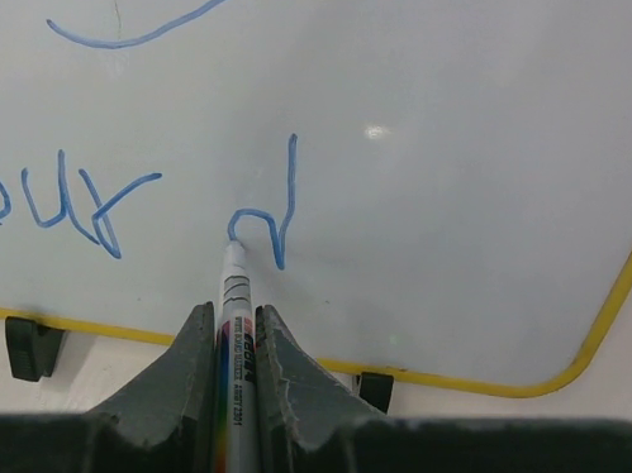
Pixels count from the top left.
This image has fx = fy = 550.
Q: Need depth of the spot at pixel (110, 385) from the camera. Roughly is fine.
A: Approx. 25 cm.
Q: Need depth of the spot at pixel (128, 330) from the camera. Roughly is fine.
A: Approx. 24 cm.
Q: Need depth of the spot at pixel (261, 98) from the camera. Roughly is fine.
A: Approx. 19 cm.
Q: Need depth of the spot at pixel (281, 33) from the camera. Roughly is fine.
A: Approx. 18 cm.
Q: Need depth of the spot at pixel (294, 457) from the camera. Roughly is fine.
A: Approx. 6 cm.
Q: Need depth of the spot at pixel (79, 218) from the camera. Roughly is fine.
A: Approx. 22 cm.
